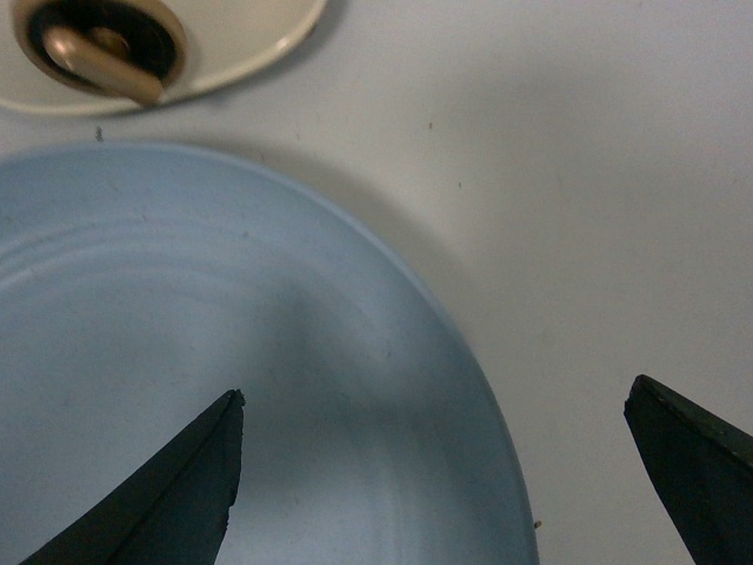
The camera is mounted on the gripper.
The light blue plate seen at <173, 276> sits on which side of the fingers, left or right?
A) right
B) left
B) left
